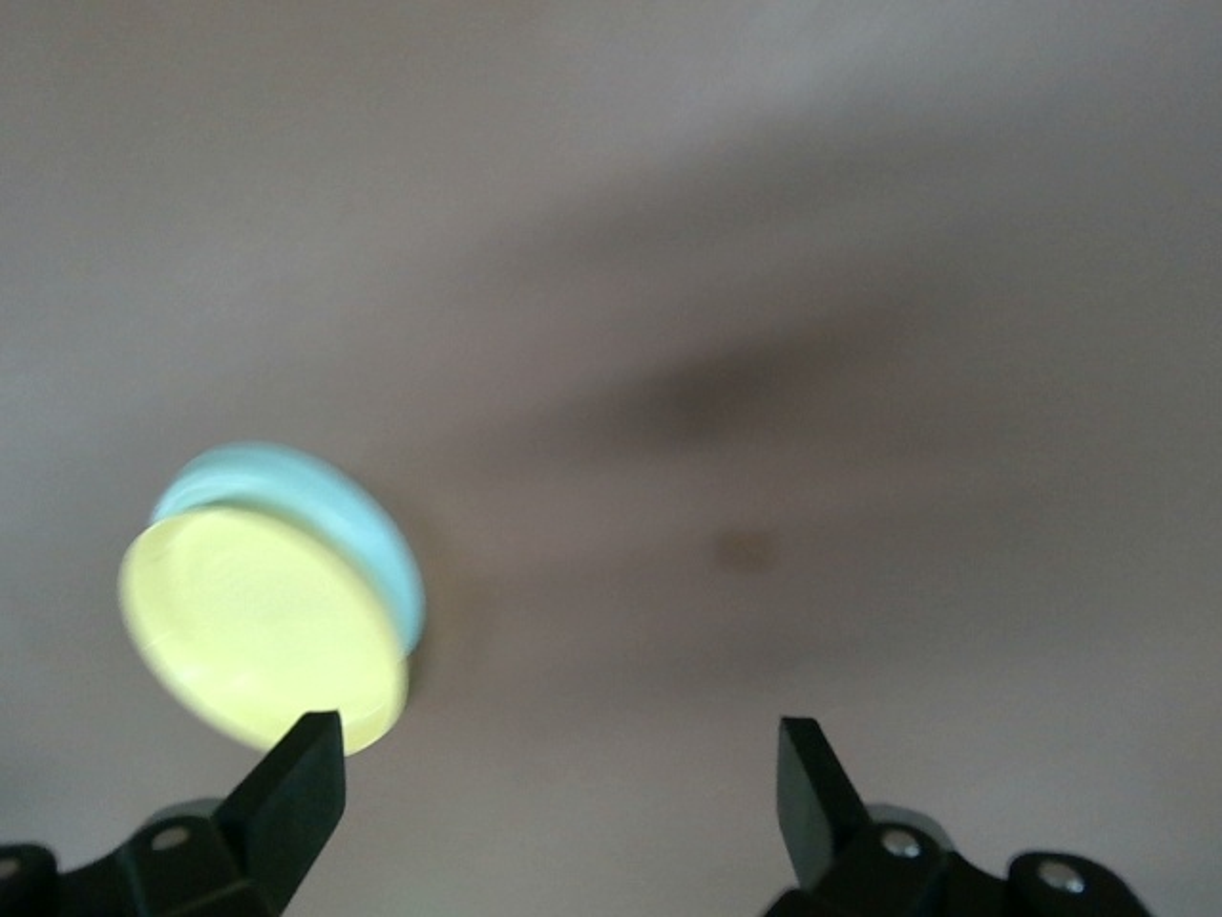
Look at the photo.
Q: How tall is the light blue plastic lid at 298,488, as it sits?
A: 15 millimeters
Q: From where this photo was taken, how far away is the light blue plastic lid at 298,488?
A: 425 millimeters
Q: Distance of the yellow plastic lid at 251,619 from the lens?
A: 454 millimeters
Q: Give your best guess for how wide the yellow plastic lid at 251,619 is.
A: 180 millimeters
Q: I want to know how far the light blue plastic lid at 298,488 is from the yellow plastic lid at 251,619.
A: 98 millimeters
